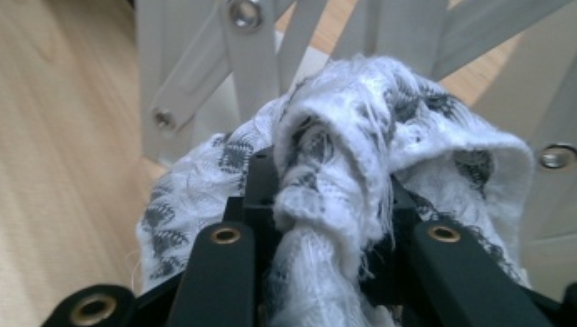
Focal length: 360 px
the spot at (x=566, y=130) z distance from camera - 3 inches.
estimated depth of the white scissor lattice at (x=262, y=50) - 4 inches.
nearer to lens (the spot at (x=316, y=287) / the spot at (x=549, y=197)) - The spot at (x=316, y=287).
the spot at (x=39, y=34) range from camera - 7 inches.
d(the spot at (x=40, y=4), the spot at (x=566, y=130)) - 10 inches.
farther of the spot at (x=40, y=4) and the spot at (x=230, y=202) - The spot at (x=40, y=4).
